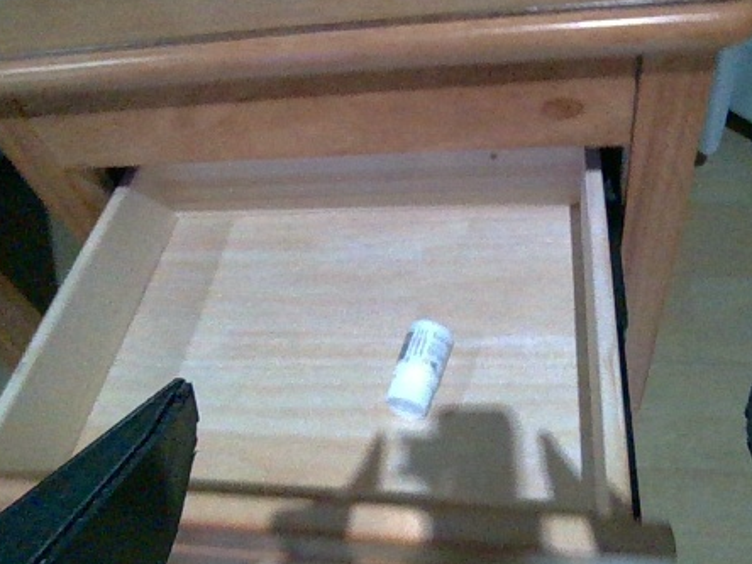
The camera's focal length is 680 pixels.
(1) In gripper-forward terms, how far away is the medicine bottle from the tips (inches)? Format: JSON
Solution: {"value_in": 10.2}
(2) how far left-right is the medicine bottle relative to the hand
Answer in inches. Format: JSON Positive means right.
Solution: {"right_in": -0.2}
